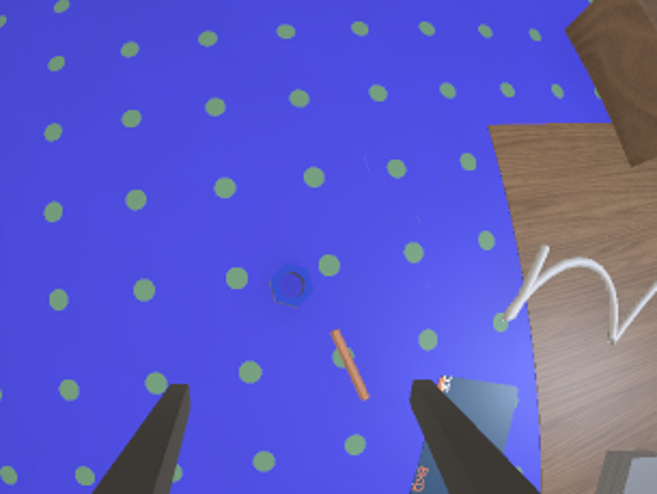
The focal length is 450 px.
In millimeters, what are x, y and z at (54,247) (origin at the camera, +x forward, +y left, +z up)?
(206, 143, -1)

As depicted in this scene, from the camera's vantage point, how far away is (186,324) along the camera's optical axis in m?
0.214

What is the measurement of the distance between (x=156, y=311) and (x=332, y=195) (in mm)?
110

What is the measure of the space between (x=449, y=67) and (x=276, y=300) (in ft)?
0.601

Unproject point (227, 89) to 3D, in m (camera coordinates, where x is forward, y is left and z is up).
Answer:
(0.238, 0.056, 0.089)

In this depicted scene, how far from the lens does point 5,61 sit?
214mm

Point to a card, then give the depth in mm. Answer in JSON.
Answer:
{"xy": [487, 415], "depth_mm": 236}

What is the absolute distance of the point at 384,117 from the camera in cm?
25.4

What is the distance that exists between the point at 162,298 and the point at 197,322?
0.069ft

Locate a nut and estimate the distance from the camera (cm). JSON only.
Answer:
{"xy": [304, 285], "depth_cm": 22.0}

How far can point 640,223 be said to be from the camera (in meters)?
0.283

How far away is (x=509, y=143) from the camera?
0.879 ft

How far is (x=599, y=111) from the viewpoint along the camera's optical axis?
293mm

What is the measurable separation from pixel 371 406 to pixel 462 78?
0.673 ft

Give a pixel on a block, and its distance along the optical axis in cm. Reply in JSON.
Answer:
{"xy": [627, 490], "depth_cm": 22.1}

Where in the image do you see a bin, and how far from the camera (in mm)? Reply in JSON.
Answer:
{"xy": [651, 72], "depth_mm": 241}

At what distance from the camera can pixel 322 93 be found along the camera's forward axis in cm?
24.9

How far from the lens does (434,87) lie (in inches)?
10.41
